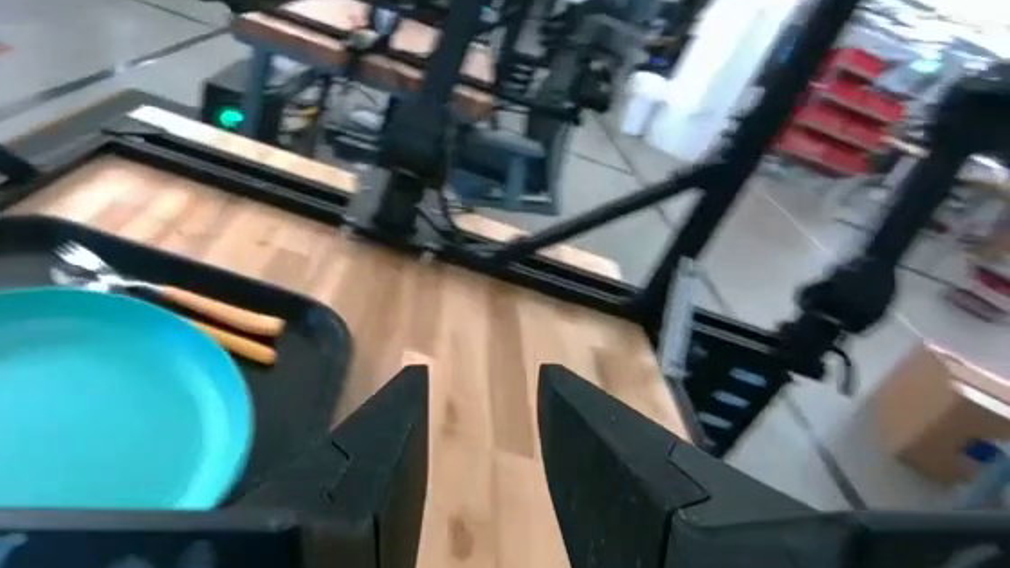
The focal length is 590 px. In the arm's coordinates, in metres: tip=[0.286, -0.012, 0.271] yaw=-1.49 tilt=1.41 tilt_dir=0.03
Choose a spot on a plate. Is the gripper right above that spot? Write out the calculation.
Plate: at (49, 397)
Where the gripper would land: below the picture
Error right in the picture ~ -0.209 m
Error up in the picture ~ 0.228 m
Picture right, in the arm's axes = (cos(yaw), sin(yaw)) = (cos(-1.49), sin(-1.49)) = (0.081, -0.997)
Picture up, in the arm's axes = (-sin(yaw), cos(yaw)) = (0.997, 0.081)
Move = error right * picture right + error up * picture up = -0.209 * (0.081, -0.997) + 0.228 * (0.997, 0.081) = (0.210, 0.227) m
Goal = tip + move = (0.286, -0.012) + (0.210, 0.227) = (0.496, 0.215) m
Length of the move = sqrt(0.210**2 + 0.227**2) = 0.309 m
Lined up (within 0.02 m)? 0.309 >= 0.02, so no
